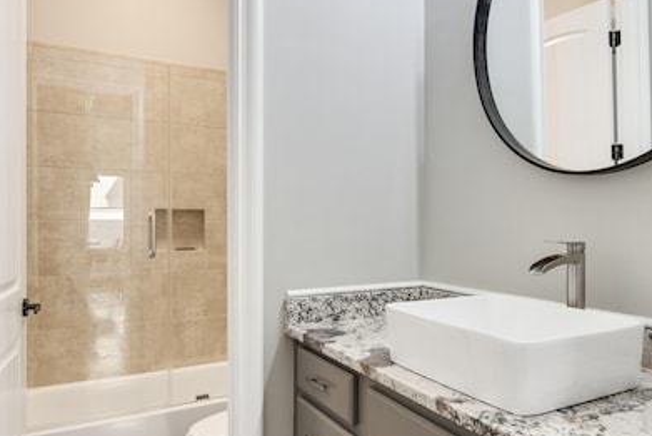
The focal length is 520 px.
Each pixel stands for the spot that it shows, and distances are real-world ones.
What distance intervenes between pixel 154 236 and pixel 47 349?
752 mm

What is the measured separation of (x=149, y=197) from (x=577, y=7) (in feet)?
8.03

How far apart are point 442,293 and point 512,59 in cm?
76

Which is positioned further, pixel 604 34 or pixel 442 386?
pixel 604 34

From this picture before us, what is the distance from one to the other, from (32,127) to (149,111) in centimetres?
55

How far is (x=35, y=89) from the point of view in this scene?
283cm

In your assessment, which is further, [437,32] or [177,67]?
[177,67]

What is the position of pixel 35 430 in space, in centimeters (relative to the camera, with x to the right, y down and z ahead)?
(-122, 91, 238)

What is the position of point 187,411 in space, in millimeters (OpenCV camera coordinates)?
(-623, 894, 2483)

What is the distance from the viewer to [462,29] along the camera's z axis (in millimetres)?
1636

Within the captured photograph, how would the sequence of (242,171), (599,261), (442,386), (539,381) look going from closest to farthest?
(539,381) → (442,386) → (599,261) → (242,171)

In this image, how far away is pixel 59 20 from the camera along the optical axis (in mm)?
2881

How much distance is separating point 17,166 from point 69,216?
3.25 ft

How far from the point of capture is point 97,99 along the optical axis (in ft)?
9.65

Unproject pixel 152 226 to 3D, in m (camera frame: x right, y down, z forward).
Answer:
(-0.94, 0.05, 3.04)

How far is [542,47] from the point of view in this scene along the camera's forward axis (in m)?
1.33

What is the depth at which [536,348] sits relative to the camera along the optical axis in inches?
30.6

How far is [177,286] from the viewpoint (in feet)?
10.1

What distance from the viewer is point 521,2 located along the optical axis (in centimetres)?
140

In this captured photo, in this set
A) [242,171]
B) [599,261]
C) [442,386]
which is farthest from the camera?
[242,171]

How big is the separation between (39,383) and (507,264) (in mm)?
2450

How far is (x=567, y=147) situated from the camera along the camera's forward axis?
48.7 inches

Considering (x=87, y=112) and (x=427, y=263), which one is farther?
(x=87, y=112)
